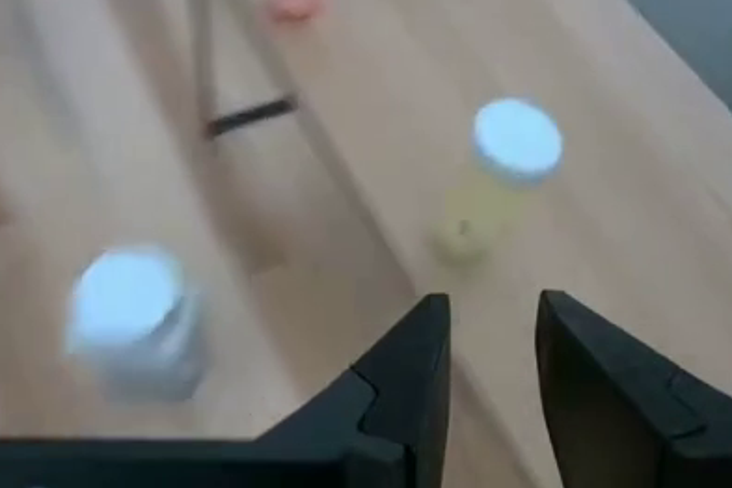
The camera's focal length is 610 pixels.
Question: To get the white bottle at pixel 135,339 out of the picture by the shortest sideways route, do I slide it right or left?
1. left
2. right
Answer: 1

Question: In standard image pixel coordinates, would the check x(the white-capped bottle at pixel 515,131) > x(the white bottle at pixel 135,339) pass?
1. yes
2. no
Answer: 1

